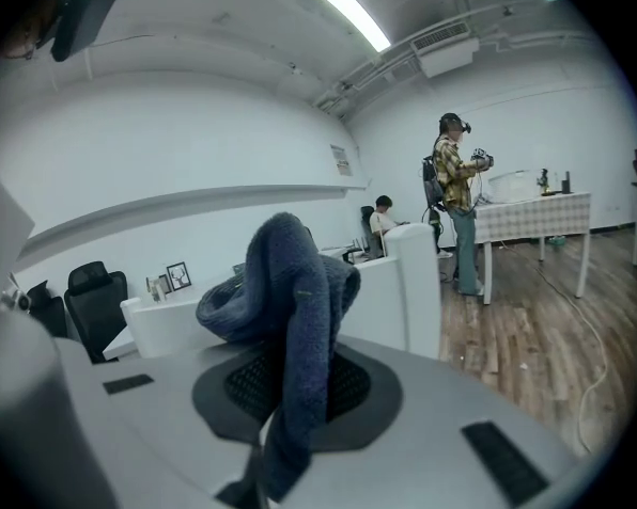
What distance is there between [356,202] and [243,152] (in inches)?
76.40

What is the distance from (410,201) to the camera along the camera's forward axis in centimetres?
247.1

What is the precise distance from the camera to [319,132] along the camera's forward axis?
2111mm

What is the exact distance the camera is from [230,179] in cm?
120.3

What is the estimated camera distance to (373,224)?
2427 millimetres

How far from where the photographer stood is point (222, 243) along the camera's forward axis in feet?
4.108

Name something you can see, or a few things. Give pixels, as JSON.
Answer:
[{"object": "cloth", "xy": [289, 301]}, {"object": "person", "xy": [456, 195]}]

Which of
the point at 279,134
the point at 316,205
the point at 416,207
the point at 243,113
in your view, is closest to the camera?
the point at 243,113

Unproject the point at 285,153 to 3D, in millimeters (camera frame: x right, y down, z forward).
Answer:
(-358, -1159, 1647)

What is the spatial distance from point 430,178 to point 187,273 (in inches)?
84.55

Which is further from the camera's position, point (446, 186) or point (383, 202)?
point (383, 202)

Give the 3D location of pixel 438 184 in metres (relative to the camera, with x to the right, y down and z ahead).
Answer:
(1.028, -0.595, 1.156)

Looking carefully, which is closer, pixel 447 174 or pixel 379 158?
pixel 447 174

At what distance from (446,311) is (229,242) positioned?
6.233 feet

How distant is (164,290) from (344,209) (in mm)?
2431

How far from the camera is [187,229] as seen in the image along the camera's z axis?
1.054 meters

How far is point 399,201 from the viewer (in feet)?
8.544

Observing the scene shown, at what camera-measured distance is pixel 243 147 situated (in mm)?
1294
